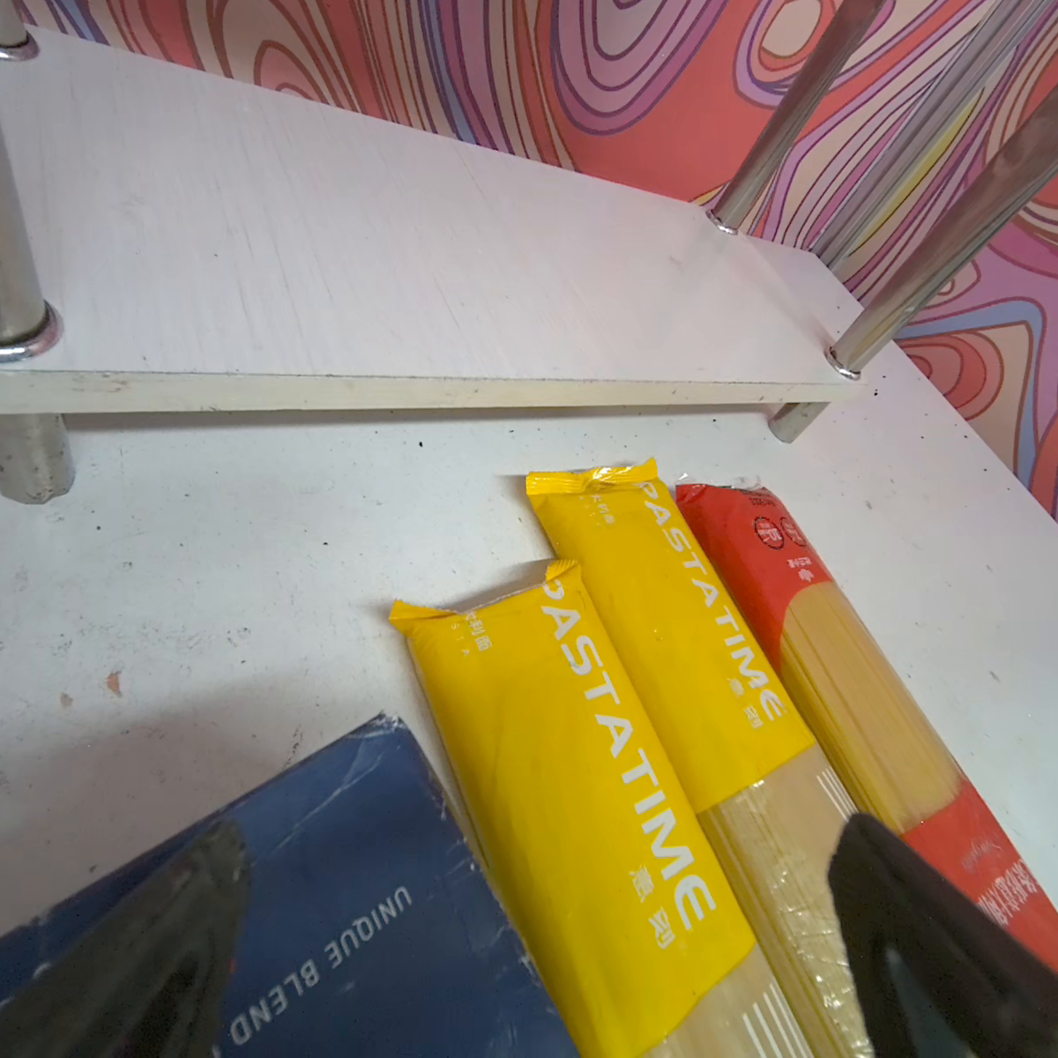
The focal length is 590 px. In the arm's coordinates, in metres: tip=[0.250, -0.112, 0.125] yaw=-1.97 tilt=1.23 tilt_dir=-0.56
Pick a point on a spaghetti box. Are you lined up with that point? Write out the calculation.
Spaghetti box: pixel (381, 960)
Going straight down, the gripper lands at: (442, 917)
Error right in the picture ≈ -0.012 m
Error up in the picture ≈ -0.008 m
Picture right, in the arm's axes = (cos(yaw), sin(yaw)) = (cos(-1.97), sin(-1.97)) = (-0.389, -0.921)
Picture up, in the arm's axes = (-sin(yaw), cos(yaw)) = (0.921, -0.389)
Move = error right × picture right + error up × picture up = -0.012 × (-0.389, -0.921) + (-0.008) × (0.921, -0.389) = (-0.003, 0.014) m
Goal = tip + move = (0.250, -0.112) + (-0.003, 0.014) = (0.247, -0.098) m
Distance to move = √((-0.003)² + 0.014²) = 0.014 m
Lined up (within 0.02 m)? 0.014 < 0.02, so yes
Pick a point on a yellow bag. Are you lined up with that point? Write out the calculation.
Yellow bag: pixel (598, 853)
Going straight down, the gripper lands at: (442, 917)
Error right in the picture ≈ 0.064 m
Error up in the picture ≈ 0.027 m
Picture right, in the arm's axes = (cos(yaw), sin(yaw)) = (cos(-1.97), sin(-1.97)) = (-0.389, -0.921)
Picture up, in the arm's axes = (-sin(yaw), cos(yaw)) = (0.921, -0.389)
Move = error right × picture right + error up × picture up = 0.064 × (-0.389, -0.921) + 0.027 × (0.921, -0.389) = (0.000, -0.069) m
Goal = tip + move = (0.250, -0.112) + (0.000, -0.069) = (0.250, -0.181) m
Distance to move = √(0.000² + (-0.069)²) = 0.069 m
Lined up (within 0.02 m)? 0.069 ≥ 0.02, so no
